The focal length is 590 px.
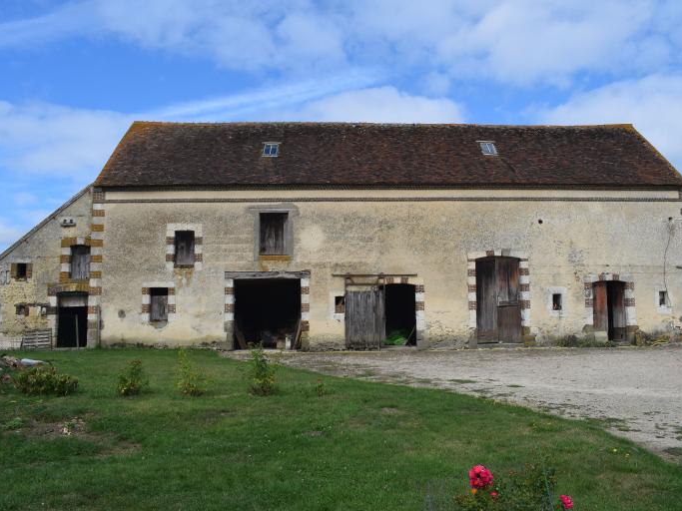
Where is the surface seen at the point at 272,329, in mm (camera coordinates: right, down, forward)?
(-2546, 2751, 22008)

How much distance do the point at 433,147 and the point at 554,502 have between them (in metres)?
18.0

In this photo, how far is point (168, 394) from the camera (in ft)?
29.9

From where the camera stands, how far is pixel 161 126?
22.1 m

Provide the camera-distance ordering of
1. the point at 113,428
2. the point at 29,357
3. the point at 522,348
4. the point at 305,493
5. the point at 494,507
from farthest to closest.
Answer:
the point at 522,348 > the point at 29,357 > the point at 113,428 > the point at 305,493 > the point at 494,507

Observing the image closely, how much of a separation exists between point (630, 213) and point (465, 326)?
687cm

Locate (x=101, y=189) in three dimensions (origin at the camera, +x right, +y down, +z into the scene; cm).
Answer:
(-766, -212, 1910)

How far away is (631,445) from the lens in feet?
20.6

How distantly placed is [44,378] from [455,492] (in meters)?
6.48

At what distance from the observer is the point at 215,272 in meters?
18.9

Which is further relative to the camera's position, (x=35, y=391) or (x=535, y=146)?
(x=535, y=146)

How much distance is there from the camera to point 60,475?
551 centimetres

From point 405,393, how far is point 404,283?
10.0 metres

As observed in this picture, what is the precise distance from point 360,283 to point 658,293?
998 cm

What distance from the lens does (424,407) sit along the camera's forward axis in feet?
26.8

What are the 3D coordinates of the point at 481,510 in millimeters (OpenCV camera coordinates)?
(873, 1582, 3671)

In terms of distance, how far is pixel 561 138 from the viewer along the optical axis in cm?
2224

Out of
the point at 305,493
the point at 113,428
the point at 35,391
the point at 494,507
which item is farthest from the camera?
the point at 35,391

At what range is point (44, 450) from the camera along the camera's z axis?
623 centimetres

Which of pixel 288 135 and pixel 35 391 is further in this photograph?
pixel 288 135

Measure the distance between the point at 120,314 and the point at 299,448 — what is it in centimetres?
1389

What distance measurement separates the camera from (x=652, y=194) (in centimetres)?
1998
